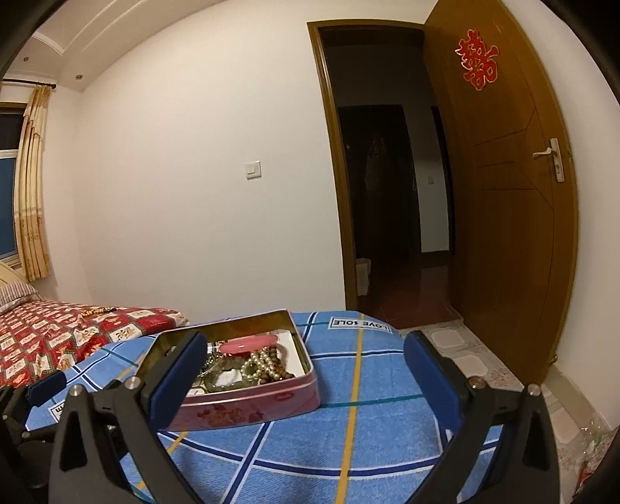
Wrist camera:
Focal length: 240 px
**Work out which of the spot at column 357, row 81 and the spot at column 111, row 194 is closer to the camera.**
the spot at column 111, row 194

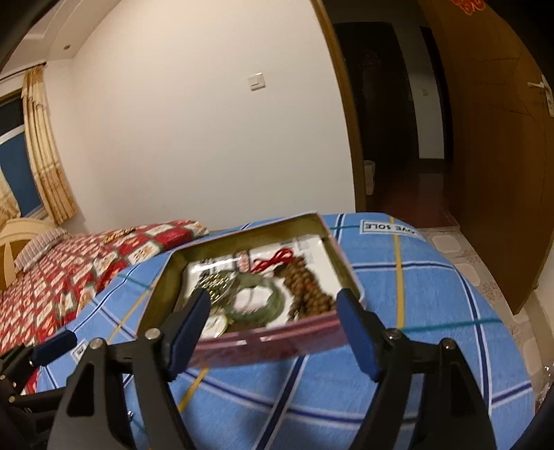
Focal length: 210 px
**Work out which of the spot at column 366, row 147 and the spot at column 248, row 344 is closer to the camera.**
the spot at column 248, row 344

